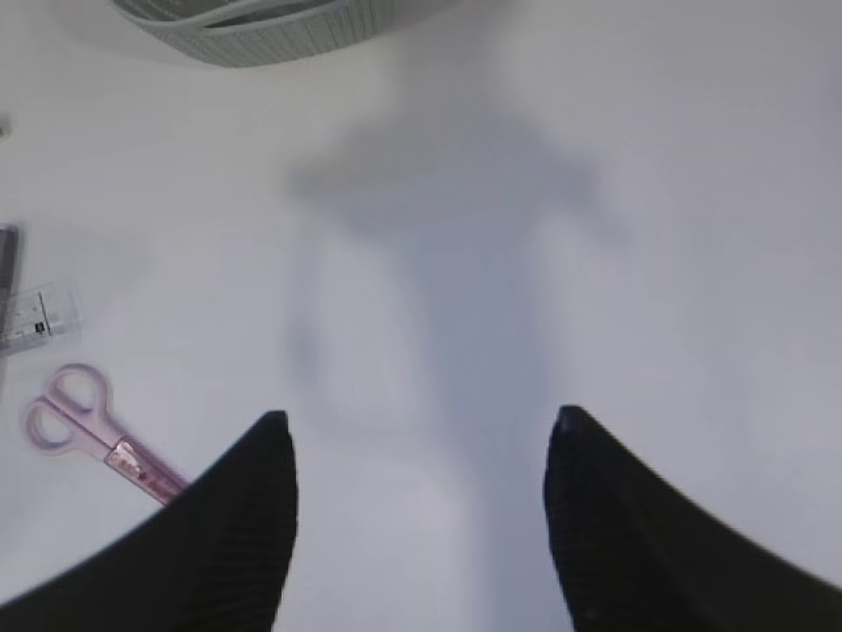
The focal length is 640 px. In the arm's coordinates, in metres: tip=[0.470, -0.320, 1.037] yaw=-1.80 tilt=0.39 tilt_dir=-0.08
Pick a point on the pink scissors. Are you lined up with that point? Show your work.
Pink scissors: at (95, 435)
Going straight down, the gripper lands at: (434, 319)
Gap right in the image ≈ -0.193 m
Gap up in the image ≈ -0.066 m
Image right, in the arm's axes = (cos(yaw), sin(yaw)) = (cos(-1.80), sin(-1.80)) = (-0.227, -0.974)
Image up, in the arm's axes = (-sin(yaw), cos(yaw)) = (0.974, -0.227)
Move = gap right × image right + gap up × image up = -0.193 × (-0.227, -0.974) + (-0.066) × (0.974, -0.227) = (-0.020, 0.203) m
Target = tip + move = (0.470, -0.320) + (-0.020, 0.203) = (0.450, -0.117) m
Distance to move = √((-0.020)² + 0.203²) = 0.204 m
Lined up (within 0.02 m)? 0.204 ≥ 0.02, so no
